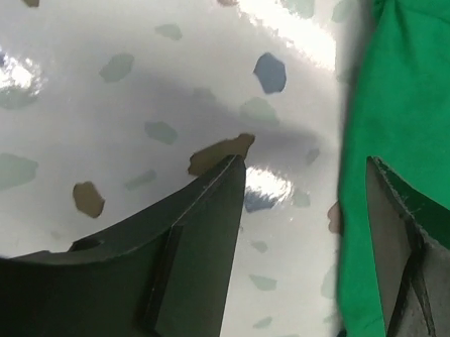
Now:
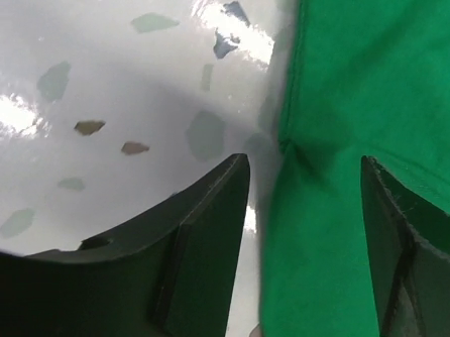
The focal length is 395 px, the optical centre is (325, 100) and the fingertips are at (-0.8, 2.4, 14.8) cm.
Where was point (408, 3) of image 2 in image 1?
out of view
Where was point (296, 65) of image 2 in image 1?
out of view
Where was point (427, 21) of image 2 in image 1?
out of view
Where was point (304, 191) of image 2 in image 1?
[390, 57]
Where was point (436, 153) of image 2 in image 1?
out of view
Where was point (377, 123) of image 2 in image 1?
out of view
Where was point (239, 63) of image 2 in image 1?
out of view
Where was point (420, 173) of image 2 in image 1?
out of view
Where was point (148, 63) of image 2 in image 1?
out of view
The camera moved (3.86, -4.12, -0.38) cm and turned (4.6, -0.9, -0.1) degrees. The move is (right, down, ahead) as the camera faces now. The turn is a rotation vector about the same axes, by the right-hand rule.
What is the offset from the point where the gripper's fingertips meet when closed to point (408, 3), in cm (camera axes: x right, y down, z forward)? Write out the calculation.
Same point in image 1: out of view, so can't triangulate
Depth: about 17.8 cm
Right of the camera = (x - centre x) * depth / focal length = (408 - 325) * 17.8 / 395 = 3.7 cm
Down from the camera = (y - centre y) * depth / focal length = (3 - 100) * 17.8 / 395 = -4.4 cm
Offset = (right, down, depth) - fingertips = (3.7, -4.4, 17.8) - (-0.8, 2.4, 14.8) = (4.5, -6.8, 3.0) cm
Between the fingers? no
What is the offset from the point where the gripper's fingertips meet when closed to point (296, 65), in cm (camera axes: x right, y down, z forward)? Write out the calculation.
Same point in image 1: out of view, so can't triangulate
Depth: about 16.1 cm
Right of the camera = (x - centre x) * depth / focal length = (296 - 325) * 16.1 / 395 = -1.2 cm
Down from the camera = (y - centre y) * depth / focal length = (65 - 100) * 16.1 / 395 = -1.4 cm
Offset = (right, down, depth) - fingertips = (-1.2, -1.4, 16.1) - (-0.8, 2.4, 14.8) = (-0.4, -3.8, 1.3) cm
Between the fingers? no
